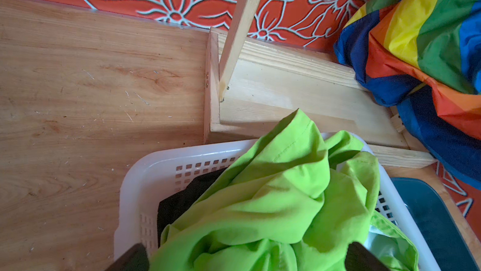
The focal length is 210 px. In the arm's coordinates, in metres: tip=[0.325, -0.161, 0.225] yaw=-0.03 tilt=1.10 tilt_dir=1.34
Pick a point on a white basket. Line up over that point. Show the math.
White basket: pixel (165, 171)
Going straight down, the gripper lands at: (212, 264)
Offset right in the image ≈ -0.045 m
Offset up in the image ≈ 0.082 m
Image right, in the arm's axes = (cos(yaw), sin(yaw)) = (cos(-0.03), sin(-0.03)) = (1.000, -0.030)
Image up, in the arm's axes = (-sin(yaw), cos(yaw)) = (0.030, 1.000)
Move = offset right · image right + offset up · image up = -0.045 · (1.000, -0.030) + 0.082 · (0.030, 1.000) = (-0.043, 0.083) m
New position = tip + move = (0.325, -0.161) + (-0.043, 0.083) = (0.282, -0.078) m
Length of the move = √((-0.043)² + 0.083²) = 0.093 m
Lined up before the move (within 0.02 m)? 0.093 ≥ 0.02, so no
